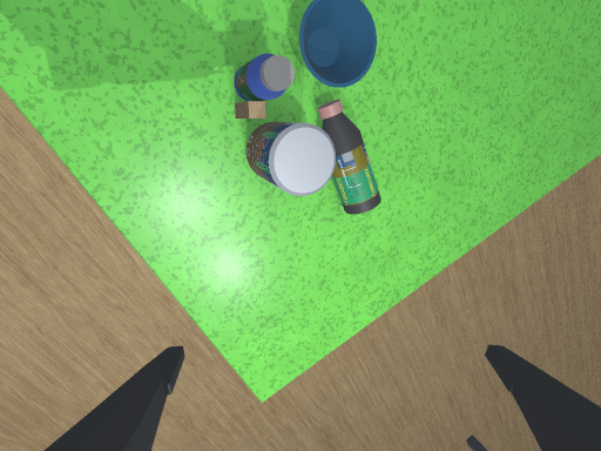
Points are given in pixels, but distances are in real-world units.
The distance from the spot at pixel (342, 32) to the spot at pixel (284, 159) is 7.8 inches.
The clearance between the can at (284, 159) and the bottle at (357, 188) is 0.8 inches.
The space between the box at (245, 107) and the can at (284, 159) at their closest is 0.5 inches.
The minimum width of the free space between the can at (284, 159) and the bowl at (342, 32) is 2.1 inches.
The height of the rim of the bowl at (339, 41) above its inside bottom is 1.7 inches.
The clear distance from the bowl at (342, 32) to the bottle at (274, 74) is 1.2 inches.
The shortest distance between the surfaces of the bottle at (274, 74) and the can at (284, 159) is 1.0 inches.
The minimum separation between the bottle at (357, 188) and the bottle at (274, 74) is 2.4 inches.
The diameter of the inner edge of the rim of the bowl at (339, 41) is 3.5 inches.
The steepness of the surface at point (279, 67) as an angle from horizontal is 0°.
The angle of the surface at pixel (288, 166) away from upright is 90°.
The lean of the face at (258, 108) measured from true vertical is 89°.
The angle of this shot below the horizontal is 63°.
